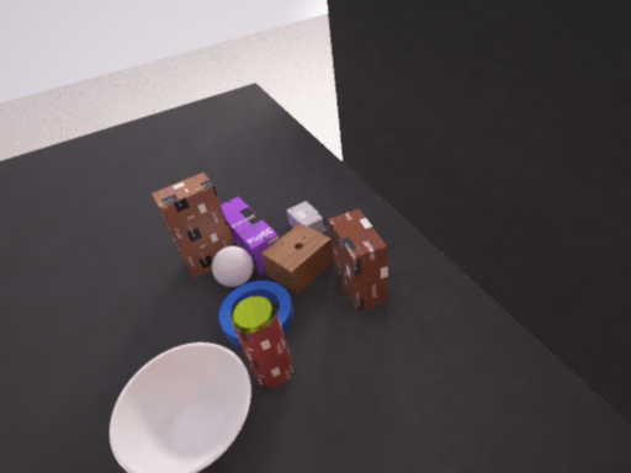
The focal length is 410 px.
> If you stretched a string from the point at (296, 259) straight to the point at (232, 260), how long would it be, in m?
0.10 m
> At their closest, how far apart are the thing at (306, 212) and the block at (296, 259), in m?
0.01 m
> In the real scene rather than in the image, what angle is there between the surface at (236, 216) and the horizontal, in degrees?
0 deg
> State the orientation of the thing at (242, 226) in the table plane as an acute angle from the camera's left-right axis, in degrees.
55 deg
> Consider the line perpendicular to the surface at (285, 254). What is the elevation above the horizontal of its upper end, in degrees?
90 deg
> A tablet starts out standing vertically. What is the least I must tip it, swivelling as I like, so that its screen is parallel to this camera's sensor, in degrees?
42 deg
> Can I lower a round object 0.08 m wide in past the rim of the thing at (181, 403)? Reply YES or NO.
YES
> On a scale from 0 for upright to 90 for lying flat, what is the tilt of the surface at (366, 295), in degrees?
0 deg
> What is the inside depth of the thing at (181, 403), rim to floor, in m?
0.06 m
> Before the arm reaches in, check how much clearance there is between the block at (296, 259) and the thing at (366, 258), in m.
0.02 m
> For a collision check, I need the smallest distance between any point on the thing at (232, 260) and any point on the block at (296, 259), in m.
0.02 m
